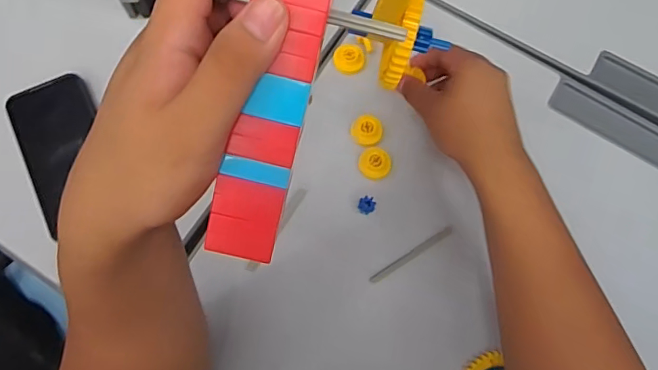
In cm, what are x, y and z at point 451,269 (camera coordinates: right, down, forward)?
(11.9, 8.2, 48.1)

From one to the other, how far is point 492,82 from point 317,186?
190 mm

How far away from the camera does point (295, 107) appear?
0.698ft

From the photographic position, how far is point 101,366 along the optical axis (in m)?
0.323

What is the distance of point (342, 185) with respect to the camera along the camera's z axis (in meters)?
0.495

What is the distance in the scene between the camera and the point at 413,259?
48.4 centimetres

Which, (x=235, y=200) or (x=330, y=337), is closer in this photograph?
(x=235, y=200)

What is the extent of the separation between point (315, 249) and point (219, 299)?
101 millimetres

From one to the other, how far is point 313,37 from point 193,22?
0.053 metres

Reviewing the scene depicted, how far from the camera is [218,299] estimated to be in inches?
18.21

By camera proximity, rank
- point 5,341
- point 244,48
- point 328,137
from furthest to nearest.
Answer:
1. point 5,341
2. point 328,137
3. point 244,48

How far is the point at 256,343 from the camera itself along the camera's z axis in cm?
46.2

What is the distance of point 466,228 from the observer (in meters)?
0.490

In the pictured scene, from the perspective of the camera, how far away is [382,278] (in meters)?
0.477

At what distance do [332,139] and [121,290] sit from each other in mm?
283

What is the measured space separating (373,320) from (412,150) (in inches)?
6.87

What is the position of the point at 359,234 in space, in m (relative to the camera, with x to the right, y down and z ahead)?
(0.030, 0.048, 0.487)

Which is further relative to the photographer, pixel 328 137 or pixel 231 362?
pixel 328 137

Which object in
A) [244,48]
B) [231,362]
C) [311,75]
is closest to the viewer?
[244,48]

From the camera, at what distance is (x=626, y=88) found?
0.549m

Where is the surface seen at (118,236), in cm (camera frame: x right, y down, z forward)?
(-9.6, 2.4, 22.6)

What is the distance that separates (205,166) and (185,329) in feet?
0.565

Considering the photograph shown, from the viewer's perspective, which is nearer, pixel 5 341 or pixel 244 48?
pixel 244 48
